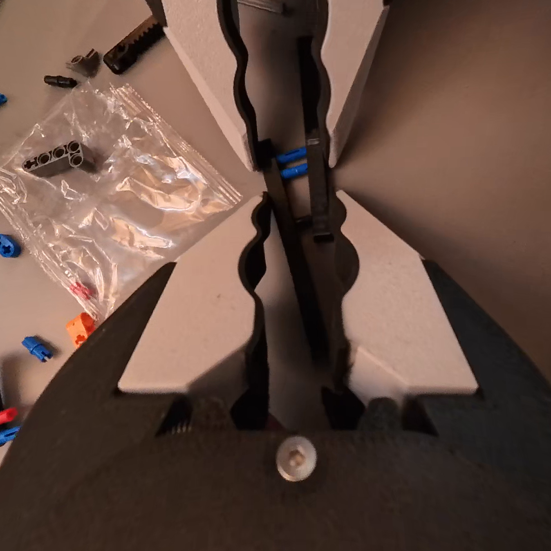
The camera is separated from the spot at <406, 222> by 14.2 centimetres.
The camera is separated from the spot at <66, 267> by 16.7 centimetres.
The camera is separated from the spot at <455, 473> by 5.0 centimetres.
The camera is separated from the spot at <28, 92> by 18.1 centimetres.
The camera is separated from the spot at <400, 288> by 8.4 centimetres.
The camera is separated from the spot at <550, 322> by 13.0 centimetres.
